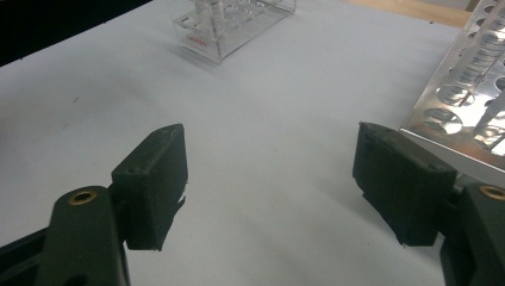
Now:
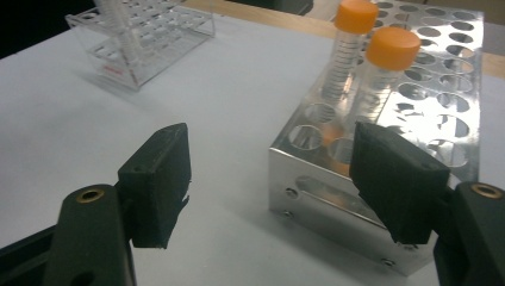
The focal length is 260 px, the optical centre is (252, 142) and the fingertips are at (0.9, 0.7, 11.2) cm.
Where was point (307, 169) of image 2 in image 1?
[446, 155]
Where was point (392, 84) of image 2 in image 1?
out of view
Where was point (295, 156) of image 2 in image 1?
[431, 140]
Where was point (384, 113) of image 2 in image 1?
out of view
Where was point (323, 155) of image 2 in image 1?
[465, 141]
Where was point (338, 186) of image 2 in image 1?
[484, 177]
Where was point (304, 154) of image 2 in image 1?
[441, 138]
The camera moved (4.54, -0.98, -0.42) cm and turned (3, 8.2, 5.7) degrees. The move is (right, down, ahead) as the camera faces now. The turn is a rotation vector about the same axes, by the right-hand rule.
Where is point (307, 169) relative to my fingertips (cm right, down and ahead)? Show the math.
Same point in image 1: (446, 155)
Lens distortion: small
With the camera's turn undone = (446, 155) rotated by (-3, -8.2, -5.7) degrees = (395, 151)
Parallax in x = 395 − 307 = 88 px
Pixels from centre = 395 − 252 = 143 px
Depth = (focal length × move right − pixels from centre × move ahead) ÷ parallax = (260 × 4.54 − 143 × (-0.42)) ÷ 88 = (1180.4 − (-60.06)) ÷ 88 = 1240.46 ÷ 88 = 14.1 cm
Right of the camera = (x − centre x) × depth ÷ focal length = (307 − 252) × 14.1 ÷ 260 = 3.0 cm
Down from the camera = (y − centre y) × depth ÷ focal length = (169 − 142) × 14.1 ÷ 260 = 1.5 cm
From the fingertips = (right, down, depth) − fingertips = (3.0, 1.5, 14.1) − (0.9, 0.7, 11.2) = (2.1, 0.8, 2.9) cm
If I closed now, would that point be between the fingertips? no
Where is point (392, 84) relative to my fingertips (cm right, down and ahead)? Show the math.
Same point in image 1: out of view, so can't triangulate
Depth ≈ 12.5 cm
Right of the camera = (x − centre x) × depth ÷ focal length = (392 − 252) × 12.5 ÷ 260 = 6.7 cm
Down from the camera = (y − centre y) × depth ÷ focal length = (84 − 142) × 12.5 ÷ 260 = -2.8 cm
From the fingertips = (right, down, depth) − fingertips = (6.7, -2.8, 12.5) − (0.9, 0.7, 11.2) = (5.8, -3.5, 1.3) cm
If I closed now, would that point be between the fingertips? no
